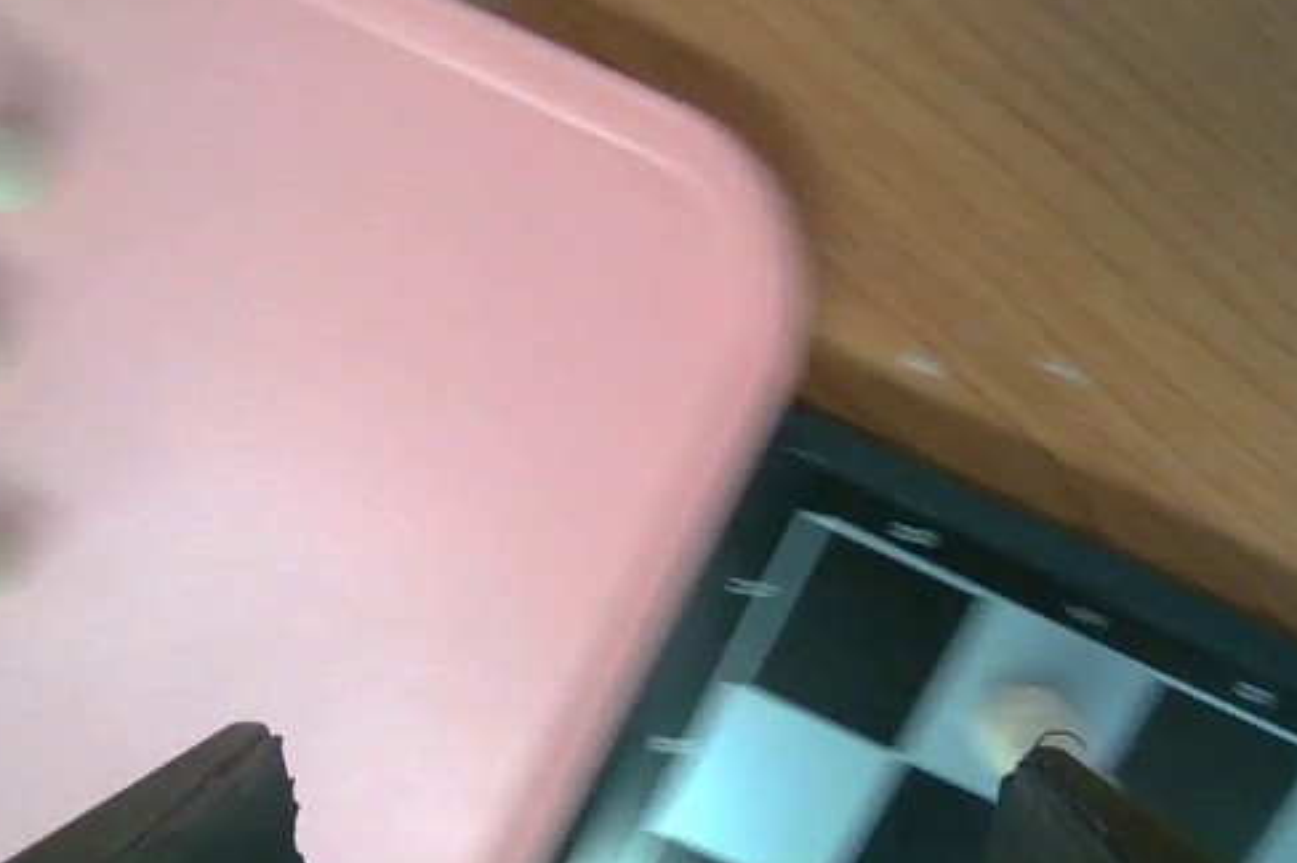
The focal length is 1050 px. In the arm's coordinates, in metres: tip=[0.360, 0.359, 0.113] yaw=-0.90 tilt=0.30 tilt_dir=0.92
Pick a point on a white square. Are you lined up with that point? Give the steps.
White square: at (778, 797)
Spot straight below the gripper: (692, 547)
Offset right in the picture: about 0.015 m
Offset up in the picture: about -0.045 m
Picture right, in the arm's axes = (cos(yaw), sin(yaw)) = (cos(-0.90), sin(-0.90)) = (0.622, -0.783)
Picture up, in the arm's axes = (-sin(yaw), cos(yaw)) = (0.783, 0.622)
Move = offset right * picture right + offset up * picture up = 0.015 * (0.622, -0.783) + (-0.045) * (0.783, 0.622) = (-0.026, -0.040) m
New position = tip + move = (0.360, 0.359) + (-0.026, -0.040) = (0.334, 0.319) m
Length of the move = sqrt((-0.026)^2 + (-0.040)^2) = 0.048 m
Lined up (within 0.02 m)? 0.048 >= 0.02, so no
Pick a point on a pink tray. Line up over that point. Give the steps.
Pink tray: at (406, 320)
Spot straight below the gripper: (692, 547)
Offset right in the picture: about -0.051 m
Offset up in the picture: about 0.037 m
Picture right, in the arm's axes = (cos(yaw), sin(yaw)) = (cos(-0.90), sin(-0.90)) = (0.622, -0.783)
Picture up, in the arm's axes = (-sin(yaw), cos(yaw)) = (0.783, 0.622)
Move = offset right * picture right + offset up * picture up = -0.051 * (0.622, -0.783) + 0.037 * (0.783, 0.622) = (-0.003, 0.063) m
New position = tip + move = (0.360, 0.359) + (-0.003, 0.063) = (0.357, 0.422) m
Length of the move = sqrt((-0.003)^2 + 0.063^2) = 0.063 m
Lined up before moving (within 0.02 m)? 0.063 >= 0.02, so no
